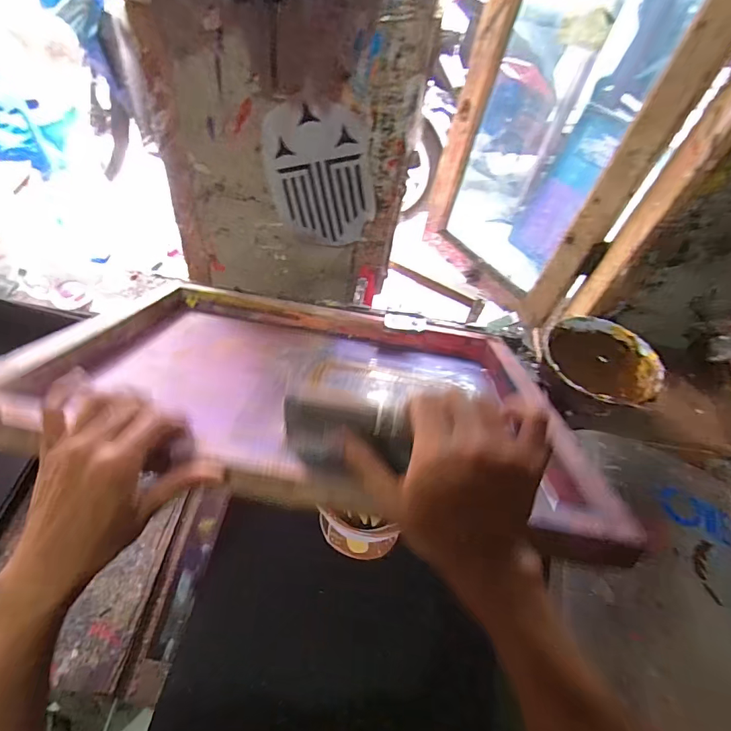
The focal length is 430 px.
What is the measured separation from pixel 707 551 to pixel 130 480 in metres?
0.600

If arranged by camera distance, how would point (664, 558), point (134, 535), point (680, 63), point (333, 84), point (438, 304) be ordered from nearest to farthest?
1. point (134, 535)
2. point (664, 558)
3. point (333, 84)
4. point (680, 63)
5. point (438, 304)

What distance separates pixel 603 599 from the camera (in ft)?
1.778

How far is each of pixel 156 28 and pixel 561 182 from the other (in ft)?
5.488

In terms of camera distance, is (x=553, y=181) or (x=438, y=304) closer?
(x=438, y=304)

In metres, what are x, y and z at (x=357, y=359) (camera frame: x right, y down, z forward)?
(-0.016, -0.004, 0.628)

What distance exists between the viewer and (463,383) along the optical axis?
0.629m

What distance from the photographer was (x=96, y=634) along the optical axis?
1.384 feet

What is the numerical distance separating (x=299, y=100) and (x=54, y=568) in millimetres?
638

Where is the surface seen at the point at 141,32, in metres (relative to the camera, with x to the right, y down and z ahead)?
(-0.296, -0.428, 0.584)

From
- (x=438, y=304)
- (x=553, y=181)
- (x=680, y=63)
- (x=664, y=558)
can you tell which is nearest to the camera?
(x=664, y=558)

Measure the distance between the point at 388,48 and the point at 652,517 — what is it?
0.661 metres

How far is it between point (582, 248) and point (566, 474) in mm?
622

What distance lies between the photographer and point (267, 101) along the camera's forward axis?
25.28 inches

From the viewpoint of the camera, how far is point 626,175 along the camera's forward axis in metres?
0.784

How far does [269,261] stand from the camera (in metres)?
0.835

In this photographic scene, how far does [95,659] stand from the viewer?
0.408m

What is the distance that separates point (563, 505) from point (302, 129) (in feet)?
1.967

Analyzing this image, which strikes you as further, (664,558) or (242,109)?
(242,109)

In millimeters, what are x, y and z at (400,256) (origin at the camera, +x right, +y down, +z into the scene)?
(86, -285, 1230)

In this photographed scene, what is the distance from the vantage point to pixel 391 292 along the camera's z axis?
106.4 cm

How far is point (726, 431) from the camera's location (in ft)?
2.359
